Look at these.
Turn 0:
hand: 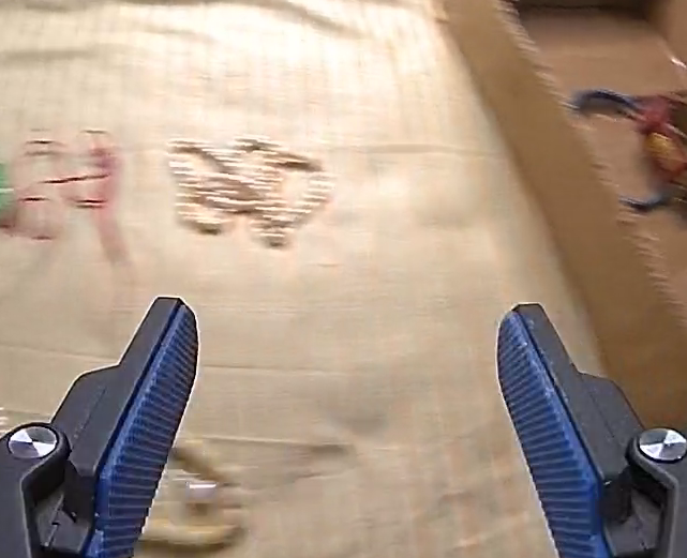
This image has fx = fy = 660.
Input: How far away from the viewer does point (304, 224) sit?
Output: about 27.2 cm
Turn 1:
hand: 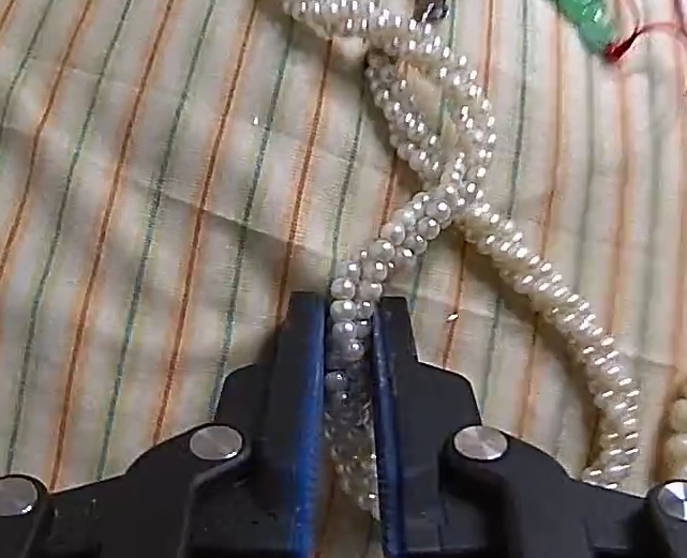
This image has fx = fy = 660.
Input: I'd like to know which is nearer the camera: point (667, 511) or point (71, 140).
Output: point (667, 511)
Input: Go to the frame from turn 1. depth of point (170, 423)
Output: about 12.3 cm
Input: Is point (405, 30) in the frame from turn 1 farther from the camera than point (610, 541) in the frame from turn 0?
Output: yes
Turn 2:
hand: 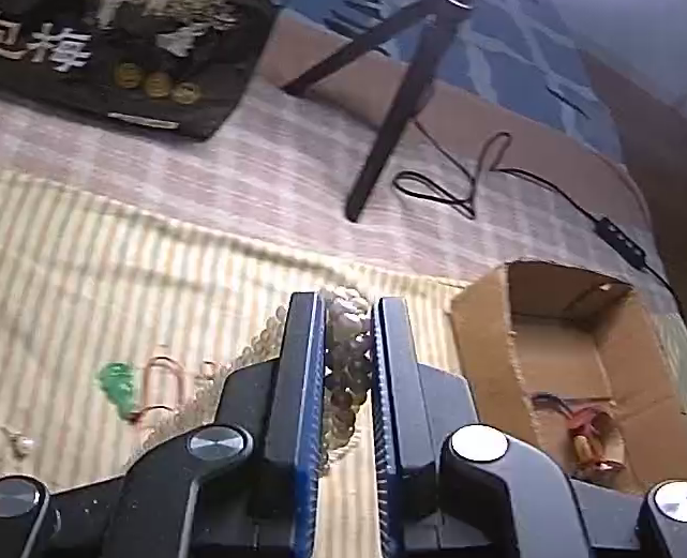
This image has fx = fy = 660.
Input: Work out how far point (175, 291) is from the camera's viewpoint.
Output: about 38.1 cm
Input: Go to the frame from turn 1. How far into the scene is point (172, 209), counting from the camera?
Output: about 12.7 cm
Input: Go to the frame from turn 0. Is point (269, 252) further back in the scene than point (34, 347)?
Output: yes
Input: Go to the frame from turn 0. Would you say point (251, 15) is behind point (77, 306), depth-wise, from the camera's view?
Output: yes
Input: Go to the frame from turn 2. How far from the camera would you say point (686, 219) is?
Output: about 167.9 cm
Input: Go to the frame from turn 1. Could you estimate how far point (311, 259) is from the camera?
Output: about 13.1 cm
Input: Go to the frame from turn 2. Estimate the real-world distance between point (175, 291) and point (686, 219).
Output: about 168.0 cm
